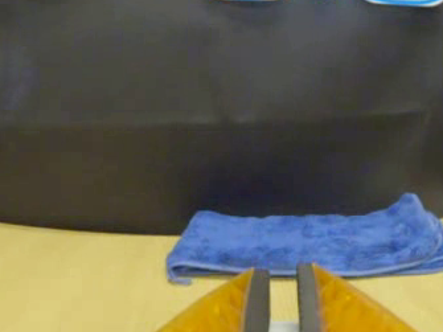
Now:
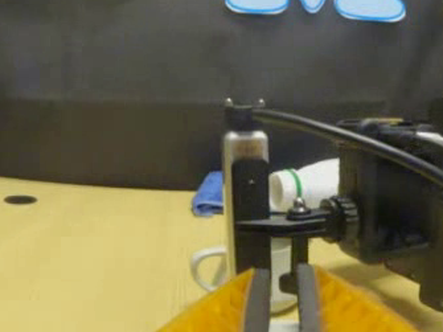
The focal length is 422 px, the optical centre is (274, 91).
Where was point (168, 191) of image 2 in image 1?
[143, 237]
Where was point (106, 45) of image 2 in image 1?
[52, 50]
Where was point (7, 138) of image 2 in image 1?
out of view
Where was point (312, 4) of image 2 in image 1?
out of view
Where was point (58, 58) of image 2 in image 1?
out of view
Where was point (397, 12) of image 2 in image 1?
out of view
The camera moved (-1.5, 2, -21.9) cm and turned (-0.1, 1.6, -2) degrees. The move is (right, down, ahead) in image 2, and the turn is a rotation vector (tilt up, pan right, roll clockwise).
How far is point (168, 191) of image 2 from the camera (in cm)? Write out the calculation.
Same point in image 1: (143, 237)
Lens distortion: too large to triangulate
Estimated depth ≈ 80.4 cm
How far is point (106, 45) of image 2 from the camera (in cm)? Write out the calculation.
Same point in image 1: (52, 50)
Lens distortion: too large to triangulate
Estimated depth ≈ 77.2 cm
